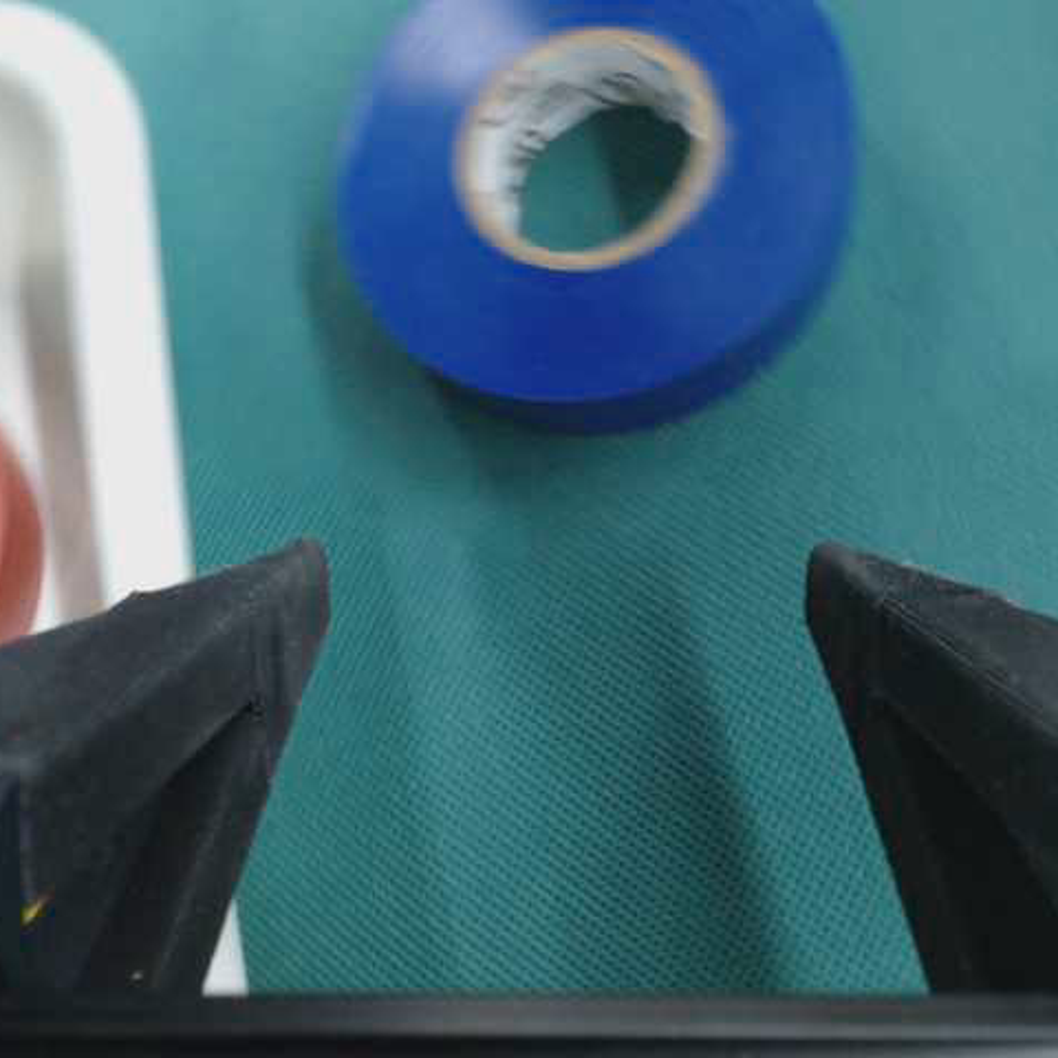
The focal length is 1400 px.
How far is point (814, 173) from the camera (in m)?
0.184
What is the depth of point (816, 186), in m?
0.183
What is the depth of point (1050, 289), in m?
0.192
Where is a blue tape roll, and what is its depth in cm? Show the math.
Pixel: (624, 336)
Edges: (340, 216), (845, 216)
Apparent span = 845 − 340 = 505 px
True span ≈ 7.1 cm
Depth = focal length × true span / apparent span = 1400 × 7.1 / 505 = 19.7 cm
